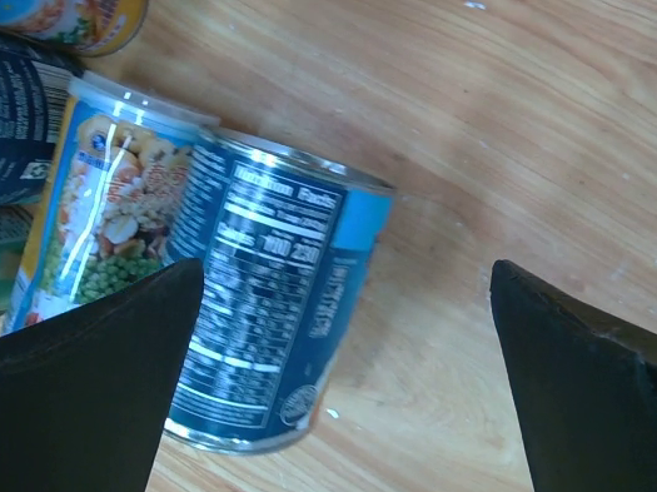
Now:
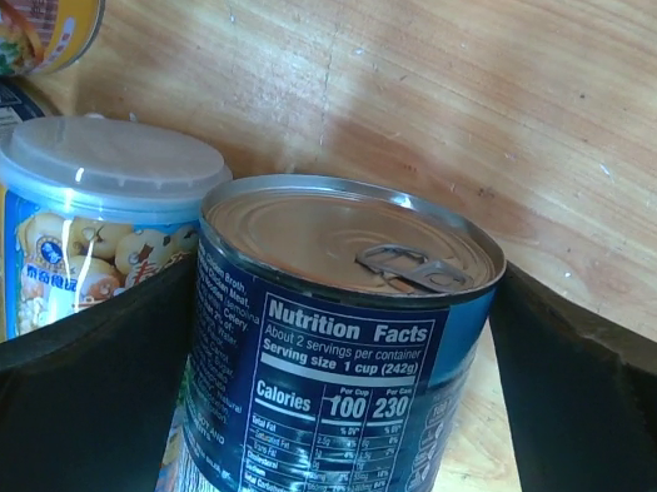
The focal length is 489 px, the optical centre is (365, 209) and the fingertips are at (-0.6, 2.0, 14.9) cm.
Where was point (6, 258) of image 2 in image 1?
[64, 149]
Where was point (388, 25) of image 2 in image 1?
[336, 37]
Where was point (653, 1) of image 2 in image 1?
[509, 32]
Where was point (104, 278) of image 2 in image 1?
[129, 167]
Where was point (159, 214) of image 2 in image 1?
[173, 130]
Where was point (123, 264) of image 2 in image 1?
[144, 159]
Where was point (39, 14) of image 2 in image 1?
[105, 6]
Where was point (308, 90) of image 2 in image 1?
[279, 78]
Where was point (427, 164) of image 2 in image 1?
[360, 136]
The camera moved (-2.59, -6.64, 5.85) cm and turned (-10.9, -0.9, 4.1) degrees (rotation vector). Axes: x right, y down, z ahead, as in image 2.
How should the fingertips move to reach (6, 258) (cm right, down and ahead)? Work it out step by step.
Same point in image 1: (64, 149)
Lens distortion: small
Corrected for the turn = (64, 149) rotated by (10.9, 0.9, -4.1) degrees = (56, 75)
Disparity in y = 75 - 258 = -183 px
Pixels from centre = 75 - 209 = -134 px
Depth = (focal length * move down - pixels from centre * move ahead) / disparity = (489 * (-6.64) - (-134) * 5.85) / (-183) = (-3246.96 - (-783.9)) / (-183) = -2463.06 / (-183) = 13.5 cm
Right of the camera ≈ -10.1 cm
Down from the camera ≈ 1.4 cm
From the fingertips = (right, down, depth) - fingertips = (-10.1, 1.4, 13.5) - (-0.6, 2.0, 14.9) = (-9.5, -0.6, -1.4) cm
Between the fingers? no
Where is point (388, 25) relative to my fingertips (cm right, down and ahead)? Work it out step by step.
Same point in image 1: (336, 37)
Lens distortion: small
Corrected for the turn = (336, 37) rotated by (10.9, 0.9, -4.1) degrees = (325, -74)
Disparity in y = -74 - 25 = -99 px
Pixels from centre = -74 - 209 = -283 px
Depth = (focal length * move down - pixels from centre * move ahead) / disparity = (489 * (-6.64) - (-283) * 5.85) / (-99) = (-3246.96 - (-1655.55)) / (-99) = -1591.41 / (-99) = 16.1 cm
Right of the camera = (x - centre x) * depth / focal length = (388 - 365) * 16.1 / 489 = 0.8 cm
Down from the camera = (y - centre y) * depth / focal length = (25 - 209) * 16.1 / 489 = -6.1 cm
From the fingertips = (right, down, depth) - fingertips = (0.8, -6.1, 16.1) - (-0.6, 2.0, 14.9) = (1.4, -8.1, 1.2) cm
Between the fingers? no
